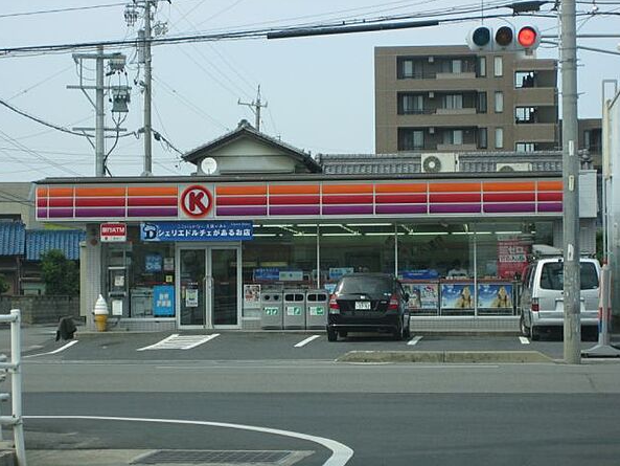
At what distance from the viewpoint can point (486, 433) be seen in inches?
410

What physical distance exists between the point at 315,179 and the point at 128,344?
6799 millimetres

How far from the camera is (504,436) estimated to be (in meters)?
10.2

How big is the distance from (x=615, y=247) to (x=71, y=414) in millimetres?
22018

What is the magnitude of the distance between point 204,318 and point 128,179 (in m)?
4.54

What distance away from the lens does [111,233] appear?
2762 cm

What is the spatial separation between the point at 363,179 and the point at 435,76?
1634 inches

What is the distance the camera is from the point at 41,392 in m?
15.0

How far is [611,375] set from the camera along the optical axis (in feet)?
52.7

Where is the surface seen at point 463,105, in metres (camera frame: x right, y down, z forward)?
(10.53, -8.74, 67.32)

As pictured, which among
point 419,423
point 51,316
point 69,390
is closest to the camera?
point 419,423

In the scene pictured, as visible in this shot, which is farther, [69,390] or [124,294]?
[124,294]

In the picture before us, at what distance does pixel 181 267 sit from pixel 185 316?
143cm

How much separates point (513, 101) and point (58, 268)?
33.9 meters

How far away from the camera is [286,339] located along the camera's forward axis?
25.5 meters

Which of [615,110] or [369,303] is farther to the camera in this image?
[615,110]

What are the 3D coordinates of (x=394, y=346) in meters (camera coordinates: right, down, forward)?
(1.96, 2.62, 22.80)

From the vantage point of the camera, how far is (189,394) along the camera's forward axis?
14.4m

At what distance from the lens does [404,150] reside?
67257 mm

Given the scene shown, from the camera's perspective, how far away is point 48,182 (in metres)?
27.7

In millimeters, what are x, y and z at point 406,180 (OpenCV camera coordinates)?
(2658, -1445, 27160)

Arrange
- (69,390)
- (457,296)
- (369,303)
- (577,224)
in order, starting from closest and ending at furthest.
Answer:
(69,390) → (577,224) → (369,303) → (457,296)

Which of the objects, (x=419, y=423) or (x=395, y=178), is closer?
(x=419, y=423)
